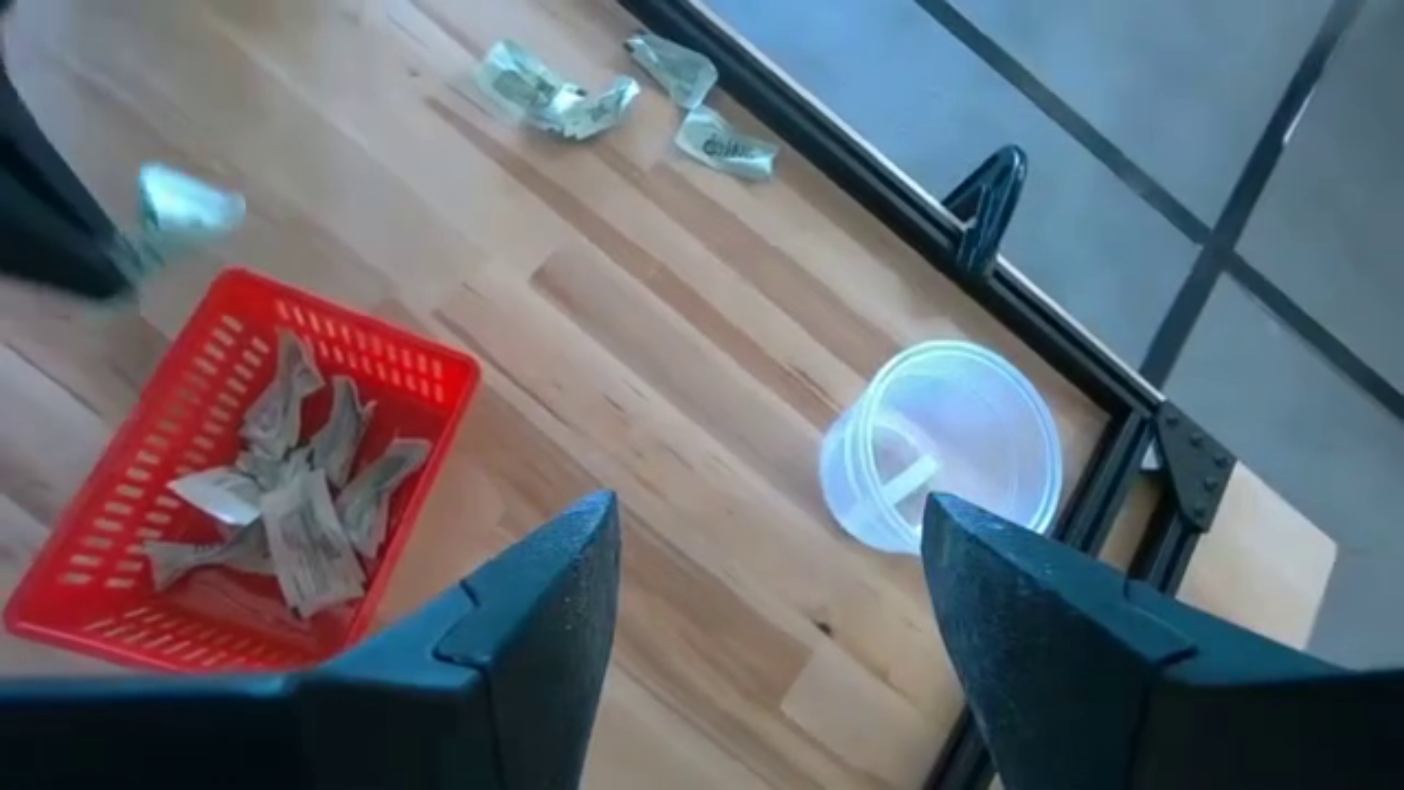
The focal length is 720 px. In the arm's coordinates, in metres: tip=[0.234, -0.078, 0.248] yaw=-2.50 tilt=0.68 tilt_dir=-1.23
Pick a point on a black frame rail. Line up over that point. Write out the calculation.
Black frame rail: pixel (953, 231)
Going straight down, the gripper lands at: (613, 579)
Offset right in the image ≈ 0.203 m
Offset up in the image ≈ 0.215 m
Image right, in the arm's axes = (cos(yaw), sin(yaw)) = (cos(-2.50), sin(-2.50)) = (-0.801, -0.598)
Image up, in the arm's axes = (-sin(yaw), cos(yaw)) = (0.598, -0.801)
Move = offset right * image right + offset up * image up = 0.203 * (-0.801, -0.598) + 0.215 * (0.598, -0.801) = (-0.034, -0.294) m
New position = tip + move = (0.234, -0.078) + (-0.034, -0.294) = (0.200, -0.372) m
Distance to move = sqrt((-0.034)^2 + (-0.294)^2) = 0.296 m
Already lined up (within 0.02 m)? 0.296 >= 0.02, so no
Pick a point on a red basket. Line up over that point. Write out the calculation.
Red basket: pixel (216, 626)
Going straight down, the gripper lands at: (613, 579)
Offset right in the image ≈ -0.170 m
Offset up in the image ≈ -0.023 m
Image right, in the arm's axes = (cos(yaw), sin(yaw)) = (cos(-2.50), sin(-2.50)) = (-0.801, -0.598)
Image up, in the arm's axes = (-sin(yaw), cos(yaw)) = (0.598, -0.801)
Move = offset right * image right + offset up * image up = -0.170 * (-0.801, -0.598) + (-0.023) * (0.598, -0.801) = (0.122, 0.120) m
New position = tip + move = (0.234, -0.078) + (0.122, 0.120) = (0.356, 0.042) m
Distance to move = sqrt(0.122^2 + 0.120^2) = 0.171 m
Already lined up (within 0.02 m)? 0.171 >= 0.02, so no
